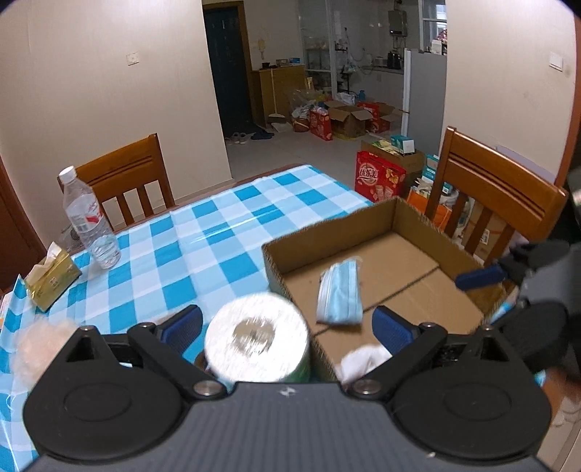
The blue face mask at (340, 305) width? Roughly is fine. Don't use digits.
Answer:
Two inches.
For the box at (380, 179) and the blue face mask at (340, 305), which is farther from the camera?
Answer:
The box.
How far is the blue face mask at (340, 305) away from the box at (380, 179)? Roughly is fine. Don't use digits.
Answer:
Sixty-four inches.
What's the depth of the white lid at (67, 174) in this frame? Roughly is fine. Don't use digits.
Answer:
Fourteen inches.
